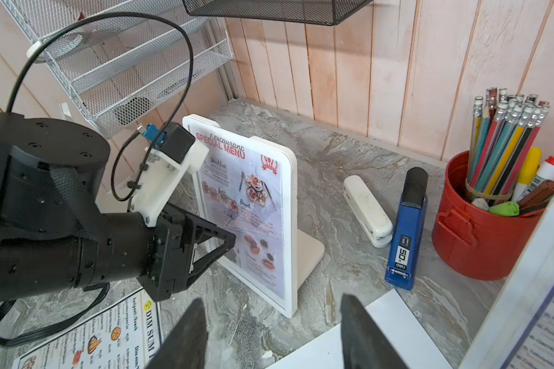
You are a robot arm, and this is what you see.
[request] Distance of the red pencil pot at column 472, row 236 from the gripper fingertips?
Options: 123 mm | 191 mm | 296 mm | 461 mm
[reply] 296 mm
[request] Is the menu holder at column 292, row 236 at a distance of less than 83 mm from the tips of the gripper fingers?
Options: Yes | No
[reply] No
